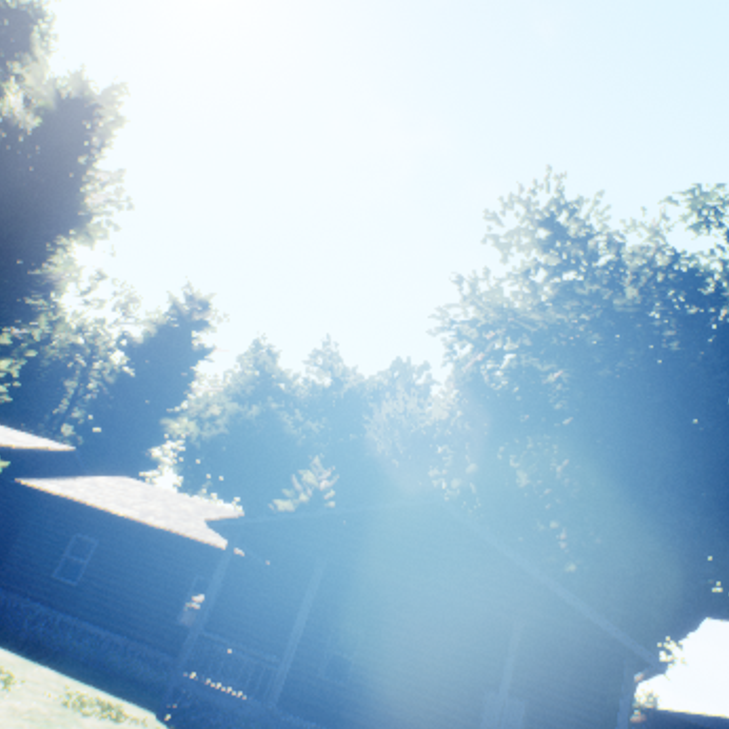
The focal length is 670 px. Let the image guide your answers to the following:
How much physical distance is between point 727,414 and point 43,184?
94.8ft

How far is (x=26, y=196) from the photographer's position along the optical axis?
16105 millimetres

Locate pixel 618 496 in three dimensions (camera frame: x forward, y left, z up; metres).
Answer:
(30.57, -11.55, -5.92)

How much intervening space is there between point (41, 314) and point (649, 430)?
28.1 meters

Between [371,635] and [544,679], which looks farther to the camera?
[371,635]

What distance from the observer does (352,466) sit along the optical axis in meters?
67.9

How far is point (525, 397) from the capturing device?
98.8 feet

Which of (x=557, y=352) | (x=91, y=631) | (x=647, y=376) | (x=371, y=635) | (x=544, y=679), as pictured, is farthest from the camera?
(x=647, y=376)

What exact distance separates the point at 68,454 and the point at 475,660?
735 inches

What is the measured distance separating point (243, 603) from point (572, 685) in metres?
10.3

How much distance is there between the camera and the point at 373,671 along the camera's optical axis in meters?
20.6

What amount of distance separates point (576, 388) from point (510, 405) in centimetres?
326

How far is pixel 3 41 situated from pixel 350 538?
133 feet

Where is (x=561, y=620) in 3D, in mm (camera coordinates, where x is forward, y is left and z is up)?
(15631, -4537, -5837)

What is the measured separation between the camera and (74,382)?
195 feet

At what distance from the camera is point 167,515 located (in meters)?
24.7

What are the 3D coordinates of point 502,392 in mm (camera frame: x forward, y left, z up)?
(30628, -6323, -1251)

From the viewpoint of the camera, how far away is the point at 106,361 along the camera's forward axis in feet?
171

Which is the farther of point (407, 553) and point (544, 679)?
point (544, 679)

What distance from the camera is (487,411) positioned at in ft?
110

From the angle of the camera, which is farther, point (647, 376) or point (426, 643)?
point (647, 376)

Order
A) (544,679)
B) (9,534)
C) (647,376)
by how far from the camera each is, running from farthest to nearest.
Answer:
1. (647,376)
2. (9,534)
3. (544,679)

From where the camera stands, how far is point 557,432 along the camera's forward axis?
30915mm
